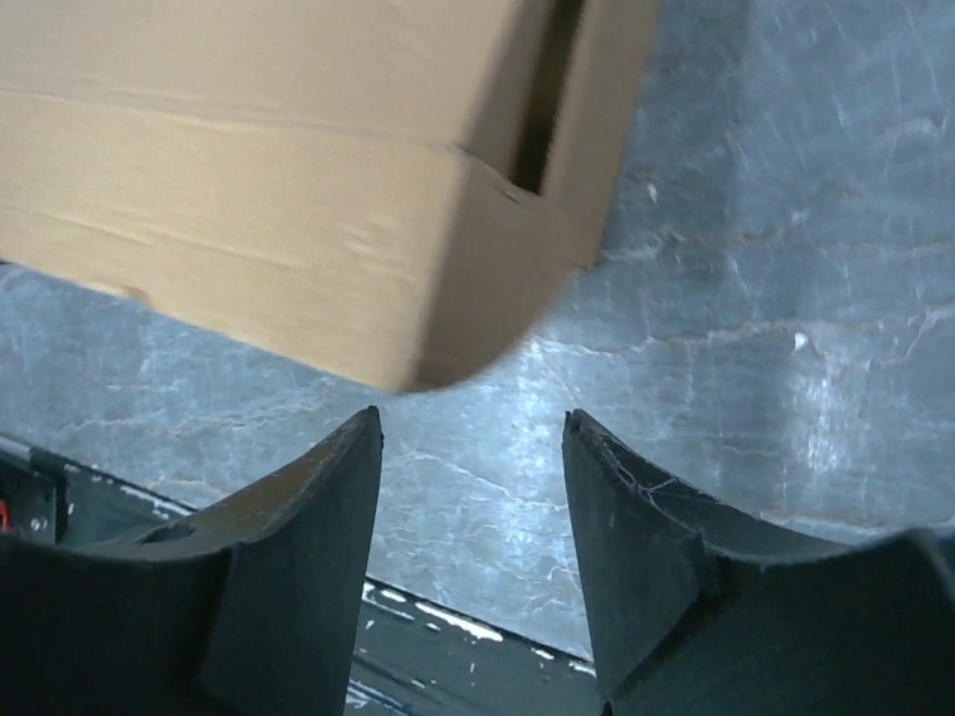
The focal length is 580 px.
Q1. aim check on the box at (299,179), tolerance 1 inch
A) No B) Yes
A1. A

Q2. After going 4 inches forward, am I still short of the box at (299,179)?
A) No B) Yes
A2. A

